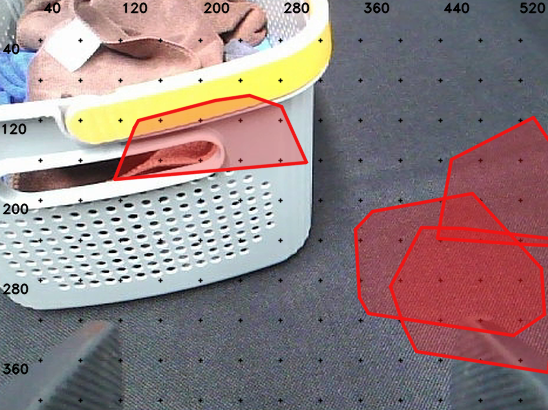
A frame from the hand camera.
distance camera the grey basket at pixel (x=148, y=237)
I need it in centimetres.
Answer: Its depth is about 36.9 cm.
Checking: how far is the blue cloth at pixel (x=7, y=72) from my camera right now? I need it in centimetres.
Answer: It's roughly 48.5 cm from the lens.
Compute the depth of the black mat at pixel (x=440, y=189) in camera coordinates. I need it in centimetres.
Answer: 47.9 cm from the camera.
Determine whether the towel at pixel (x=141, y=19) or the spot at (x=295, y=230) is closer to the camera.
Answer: Closer: the spot at (x=295, y=230)
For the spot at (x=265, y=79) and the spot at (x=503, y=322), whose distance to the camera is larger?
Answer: My answer is the spot at (x=503, y=322).
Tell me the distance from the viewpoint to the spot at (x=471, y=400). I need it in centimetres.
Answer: Its depth is about 10.9 cm.
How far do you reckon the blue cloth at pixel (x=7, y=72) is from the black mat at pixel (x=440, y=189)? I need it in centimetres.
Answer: Roughly 36.9 cm in a straight line.
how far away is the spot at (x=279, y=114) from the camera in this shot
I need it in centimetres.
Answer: Somewhere near 32.2 cm.
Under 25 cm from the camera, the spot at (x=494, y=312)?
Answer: nope
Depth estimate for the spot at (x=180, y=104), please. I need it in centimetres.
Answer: Depth: 28.4 cm.
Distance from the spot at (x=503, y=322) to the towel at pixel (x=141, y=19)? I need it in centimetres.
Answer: Roughly 40.6 cm in a straight line.
